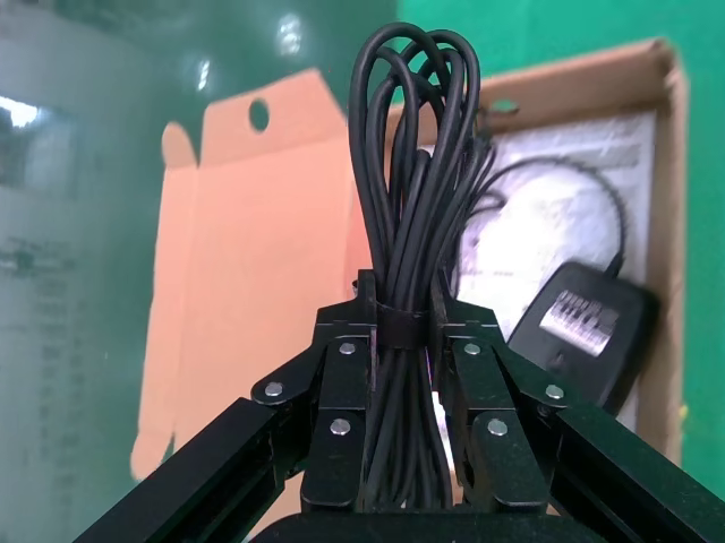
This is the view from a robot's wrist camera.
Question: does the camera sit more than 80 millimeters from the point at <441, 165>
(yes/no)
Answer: yes

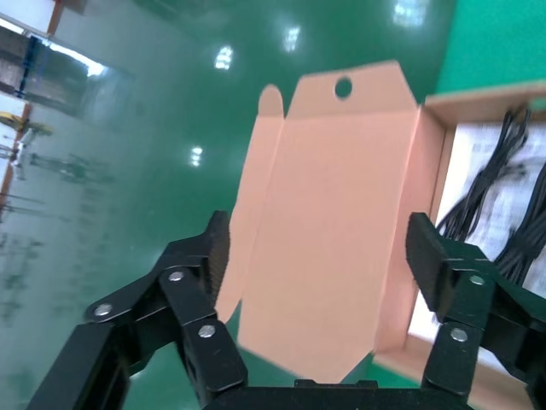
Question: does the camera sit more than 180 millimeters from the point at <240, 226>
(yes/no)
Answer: yes

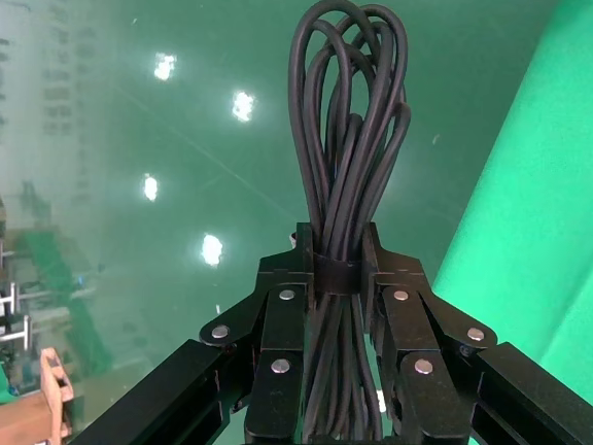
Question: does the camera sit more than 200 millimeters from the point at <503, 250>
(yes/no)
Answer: yes

